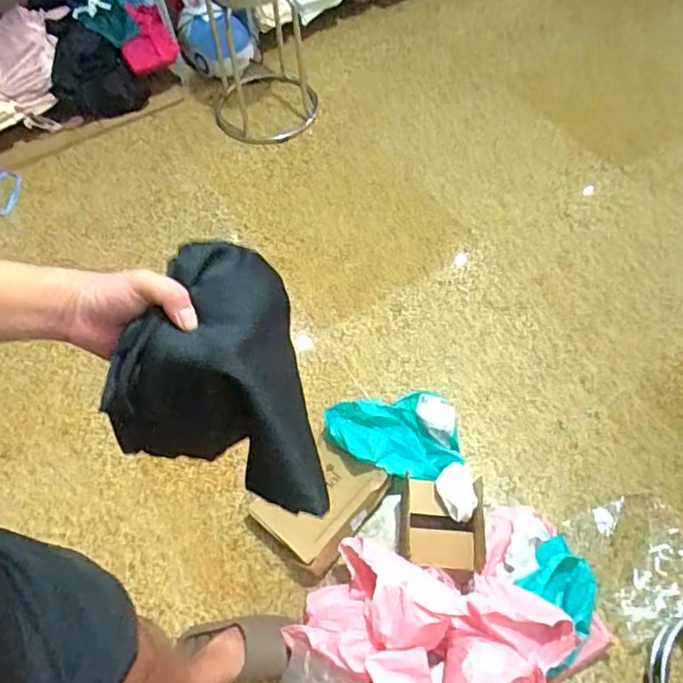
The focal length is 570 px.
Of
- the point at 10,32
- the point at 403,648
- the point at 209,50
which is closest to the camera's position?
the point at 403,648

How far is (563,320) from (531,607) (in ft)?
2.610

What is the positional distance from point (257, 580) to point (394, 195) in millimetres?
1263

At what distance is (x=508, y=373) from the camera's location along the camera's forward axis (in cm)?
153.5

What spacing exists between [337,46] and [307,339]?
4.297 ft

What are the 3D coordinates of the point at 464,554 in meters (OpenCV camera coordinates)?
(0.259, 0.450, 1.205)

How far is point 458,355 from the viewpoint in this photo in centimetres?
157.5

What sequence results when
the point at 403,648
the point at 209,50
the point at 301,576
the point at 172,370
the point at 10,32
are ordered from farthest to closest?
the point at 209,50 → the point at 10,32 → the point at 301,576 → the point at 403,648 → the point at 172,370

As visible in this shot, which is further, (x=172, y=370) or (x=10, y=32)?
(x=10, y=32)

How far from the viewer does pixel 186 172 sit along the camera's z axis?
2027 millimetres

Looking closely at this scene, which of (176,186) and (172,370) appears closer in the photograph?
(172,370)

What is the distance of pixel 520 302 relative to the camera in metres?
1.653

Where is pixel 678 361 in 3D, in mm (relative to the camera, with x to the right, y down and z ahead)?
(893, 54, 1517)

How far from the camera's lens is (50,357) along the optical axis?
5.342 ft

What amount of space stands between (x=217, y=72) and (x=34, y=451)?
1.447 metres

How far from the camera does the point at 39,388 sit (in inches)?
62.53

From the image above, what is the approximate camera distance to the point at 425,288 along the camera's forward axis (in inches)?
67.32

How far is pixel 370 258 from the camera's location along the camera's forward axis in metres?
1.797

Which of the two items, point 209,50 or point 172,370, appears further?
point 209,50

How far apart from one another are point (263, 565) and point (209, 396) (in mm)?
955

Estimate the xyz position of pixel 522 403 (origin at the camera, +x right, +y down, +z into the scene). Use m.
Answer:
(0.473, 0.161, 1.495)

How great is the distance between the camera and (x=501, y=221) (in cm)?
179.2

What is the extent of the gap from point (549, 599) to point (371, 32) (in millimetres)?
1926
